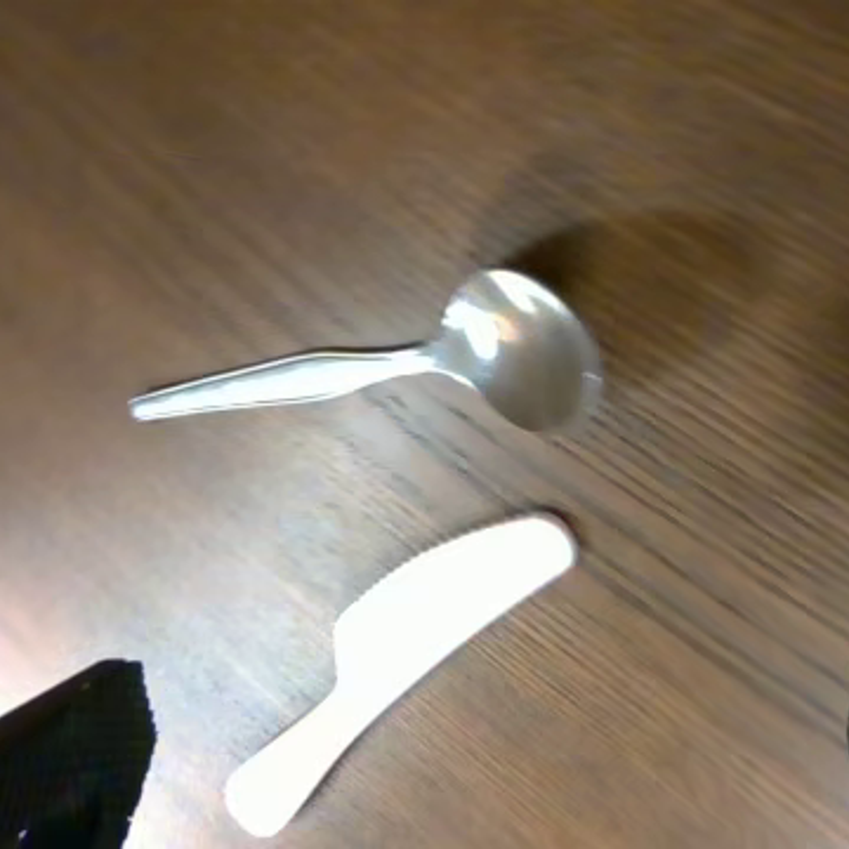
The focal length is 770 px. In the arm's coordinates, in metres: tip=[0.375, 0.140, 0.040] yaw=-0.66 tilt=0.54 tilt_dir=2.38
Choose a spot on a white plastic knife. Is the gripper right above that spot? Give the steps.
White plastic knife: pixel (435, 602)
Going straight down, the gripper lands at: (642, 533)
Error right in the image ≈ -0.043 m
Error up in the image ≈ -0.030 m
Image right, in the arm's axes = (cos(yaw), sin(yaw)) = (cos(-0.66), sin(-0.66)) = (0.790, -0.613)
Image up, in the arm's axes = (-sin(yaw), cos(yaw)) = (0.613, 0.790)
Move = error right × image right + error up × image up = -0.043 × (0.790, -0.613) + (-0.030) × (0.613, 0.790) = (-0.052, 0.003) m
Target = tip + move = (0.375, 0.140) + (-0.052, 0.003) = (0.323, 0.143) m
Distance to move = √((-0.052)² + 0.003²) = 0.052 m
Lined up (within 0.02 m)? 0.052 ≥ 0.02, so no
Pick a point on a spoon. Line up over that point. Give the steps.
Spoon: pixel (486, 354)
Going straight down, the gripper lands at: (642, 533)
Error right in the image ≈ -0.025 m
Error up in the image ≈ 0.030 m
Image right, in the arm's axes = (cos(yaw), sin(yaw)) = (cos(-0.66), sin(-0.66)) = (0.790, -0.613)
Image up, in the arm's axes = (-sin(yaw), cos(yaw)) = (0.613, 0.790)
Move = error right × image right + error up × image up = -0.025 × (0.790, -0.613) + 0.030 × (0.613, 0.790) = (-0.001, 0.039) m
Target = tip + move = (0.375, 0.140) + (-0.001, 0.039) = (0.374, 0.179) m
Distance to move = √((-0.001)² + 0.039²) = 0.039 m
Already lined up (within 0.02 m)? 0.039 ≥ 0.02, so no
